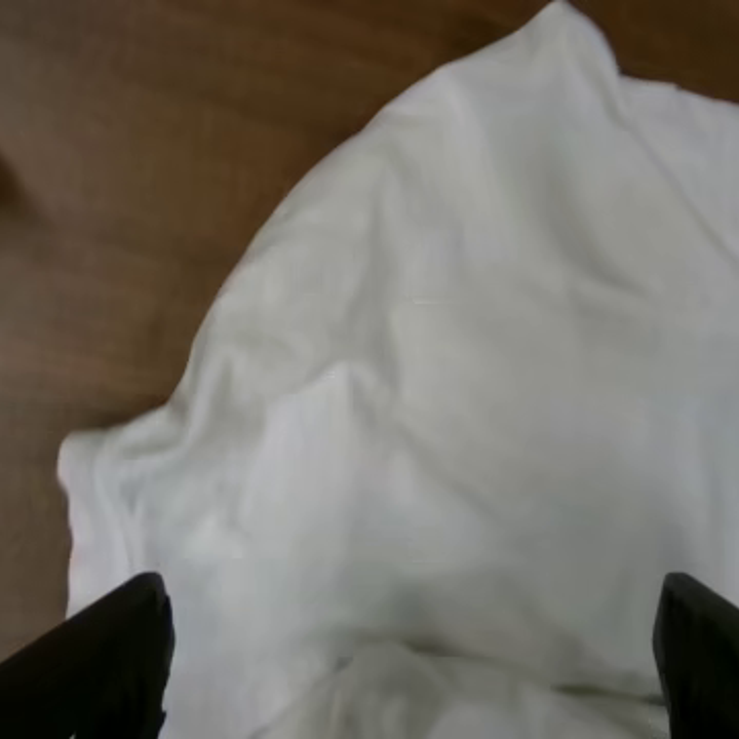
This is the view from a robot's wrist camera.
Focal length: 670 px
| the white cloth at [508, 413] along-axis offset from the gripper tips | 14.2 centimeters |
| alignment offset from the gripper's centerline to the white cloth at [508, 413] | 3.3 centimeters to the right, 5.0 centimeters down |
